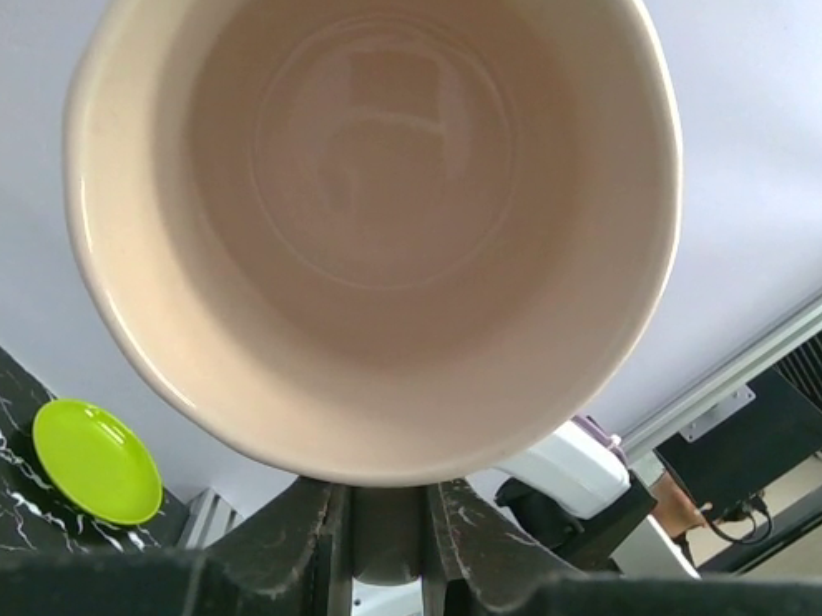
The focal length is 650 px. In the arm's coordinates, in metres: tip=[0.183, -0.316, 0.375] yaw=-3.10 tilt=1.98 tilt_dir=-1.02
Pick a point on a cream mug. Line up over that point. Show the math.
Cream mug: pixel (371, 205)
Where the gripper would land: below the picture
Gap right in the picture: about -0.045 m
Gap up in the picture: about -0.004 m
Picture right, in the arm's axes = (cos(yaw), sin(yaw)) = (cos(-3.10), sin(-3.10)) = (-0.999, -0.042)
Picture up, in the arm's axes = (-sin(yaw), cos(yaw)) = (0.042, -0.999)
Move = gap right * picture right + gap up * picture up = -0.045 * (-0.999, -0.042) + (-0.004) * (0.042, -0.999) = (0.045, 0.006) m
Target = tip + move = (0.183, -0.316) + (0.045, 0.006) = (0.228, -0.310) m
Length of the move = sqrt(0.045^2 + 0.006^2) = 0.045 m
Lined up to begin with (within 0.02 m)? 0.045 >= 0.02, so no
